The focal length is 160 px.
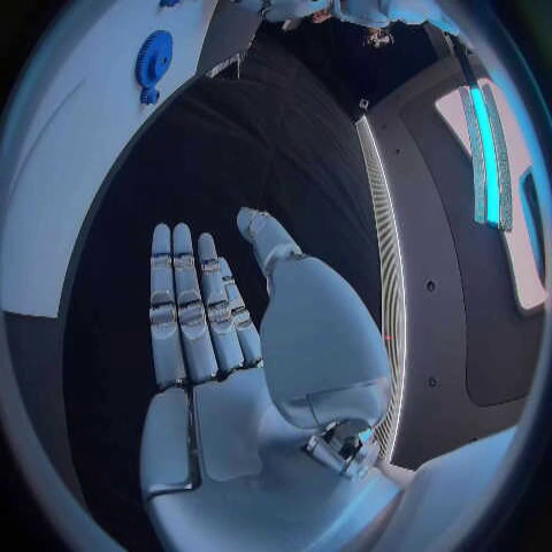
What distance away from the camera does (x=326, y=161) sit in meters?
1.116

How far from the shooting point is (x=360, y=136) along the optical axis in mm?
2015

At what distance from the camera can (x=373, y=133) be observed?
186.8 centimetres

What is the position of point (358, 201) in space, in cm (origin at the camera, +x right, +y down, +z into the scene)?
(85.6, -59.2, 136.8)

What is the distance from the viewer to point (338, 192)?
3.756 feet

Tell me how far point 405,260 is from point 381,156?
52.65 inches

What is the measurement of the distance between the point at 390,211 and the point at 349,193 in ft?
2.793

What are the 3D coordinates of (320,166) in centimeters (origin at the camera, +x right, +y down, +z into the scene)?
(36.0, -66.3, 104.5)

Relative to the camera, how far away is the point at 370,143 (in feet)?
6.165

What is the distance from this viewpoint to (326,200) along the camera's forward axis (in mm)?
1010

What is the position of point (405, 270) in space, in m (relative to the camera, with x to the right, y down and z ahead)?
(1.472, -0.042, 1.370)

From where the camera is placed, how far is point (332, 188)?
1.101 meters

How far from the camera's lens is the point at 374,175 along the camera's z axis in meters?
1.774

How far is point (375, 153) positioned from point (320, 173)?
170.9cm

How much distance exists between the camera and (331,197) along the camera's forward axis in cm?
106.8
